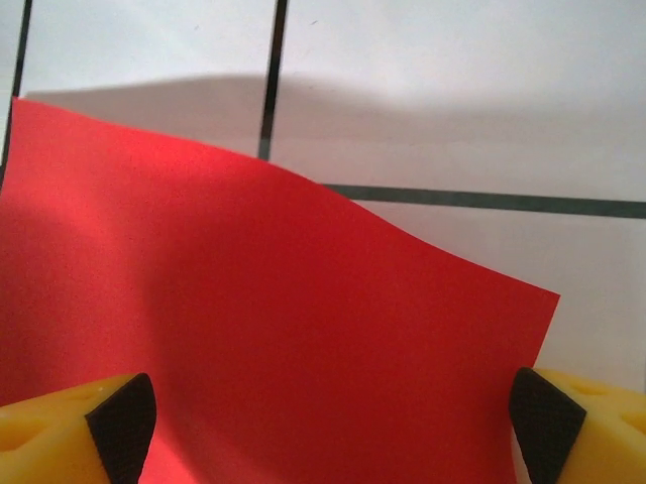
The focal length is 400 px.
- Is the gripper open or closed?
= It is open
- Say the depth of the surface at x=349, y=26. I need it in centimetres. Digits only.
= 11.1
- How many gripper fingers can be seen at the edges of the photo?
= Two fingers
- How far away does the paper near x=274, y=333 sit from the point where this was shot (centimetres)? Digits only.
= 11.0
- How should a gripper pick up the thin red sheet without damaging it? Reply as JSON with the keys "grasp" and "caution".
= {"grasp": "pinch it gently by a raised edge or corner", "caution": "avoid creasing or tearing it"}
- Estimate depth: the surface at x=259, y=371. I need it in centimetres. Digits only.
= 11.0
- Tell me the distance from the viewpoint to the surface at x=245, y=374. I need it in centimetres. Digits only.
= 11.1
